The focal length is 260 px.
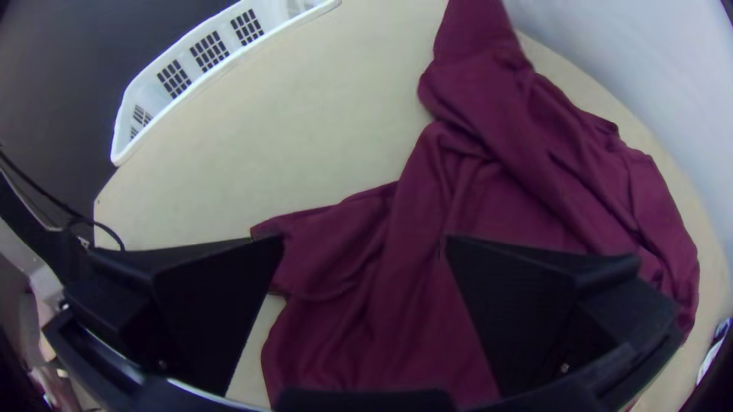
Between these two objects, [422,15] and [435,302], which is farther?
[422,15]

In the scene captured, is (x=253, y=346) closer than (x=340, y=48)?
Yes

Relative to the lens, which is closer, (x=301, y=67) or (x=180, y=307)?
(x=180, y=307)

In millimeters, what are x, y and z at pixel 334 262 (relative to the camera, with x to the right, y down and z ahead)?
(-23, 62, 178)

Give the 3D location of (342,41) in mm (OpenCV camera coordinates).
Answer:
(-36, -195, 348)

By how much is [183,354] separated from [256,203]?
20.8cm

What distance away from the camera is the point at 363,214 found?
0.198 meters

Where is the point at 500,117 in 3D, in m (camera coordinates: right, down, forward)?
(0.114, -0.049, 0.200)

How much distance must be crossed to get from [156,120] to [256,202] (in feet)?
0.954

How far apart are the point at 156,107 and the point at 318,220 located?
74.2 centimetres

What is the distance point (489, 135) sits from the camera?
7.93 inches

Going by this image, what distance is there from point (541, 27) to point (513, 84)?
219 mm

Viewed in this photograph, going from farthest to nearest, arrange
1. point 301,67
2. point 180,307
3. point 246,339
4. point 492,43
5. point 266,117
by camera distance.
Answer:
point 301,67
point 266,117
point 492,43
point 246,339
point 180,307

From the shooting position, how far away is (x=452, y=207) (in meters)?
0.188

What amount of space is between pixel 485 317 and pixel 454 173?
0.475 ft

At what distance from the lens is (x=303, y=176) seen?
244 millimetres

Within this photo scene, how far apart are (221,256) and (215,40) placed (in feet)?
2.622

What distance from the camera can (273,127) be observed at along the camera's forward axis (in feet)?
0.927

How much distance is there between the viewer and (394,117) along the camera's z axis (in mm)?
263

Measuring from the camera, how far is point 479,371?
13.8cm

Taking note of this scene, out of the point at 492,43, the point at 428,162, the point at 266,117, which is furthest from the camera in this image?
the point at 266,117

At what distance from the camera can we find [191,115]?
1.078ft

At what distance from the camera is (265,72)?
0.342 m
